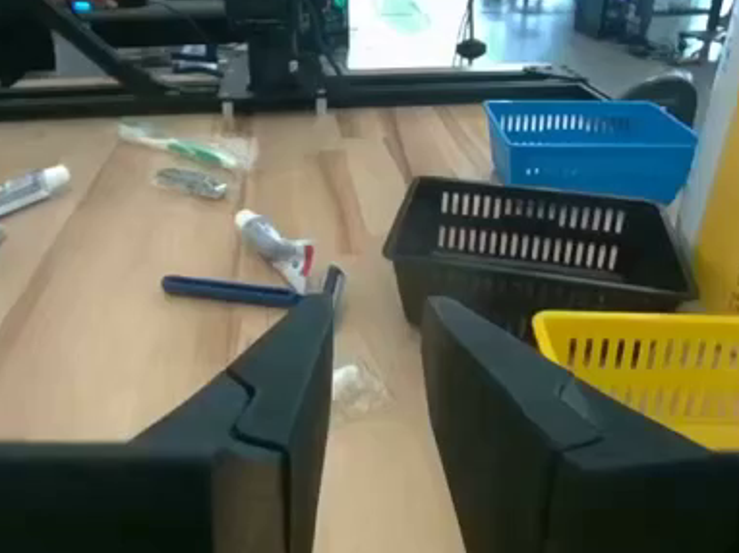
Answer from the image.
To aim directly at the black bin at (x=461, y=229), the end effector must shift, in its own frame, down.
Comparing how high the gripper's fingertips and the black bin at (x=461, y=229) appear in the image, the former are lower.
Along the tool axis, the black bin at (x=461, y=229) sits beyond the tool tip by 12.0 inches.
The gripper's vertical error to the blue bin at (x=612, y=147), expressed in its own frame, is 2.7 inches down.
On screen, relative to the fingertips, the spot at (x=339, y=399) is lower.
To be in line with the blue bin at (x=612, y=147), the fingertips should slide 8.2 inches to the right.
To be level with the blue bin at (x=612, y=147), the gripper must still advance 14.9 inches.
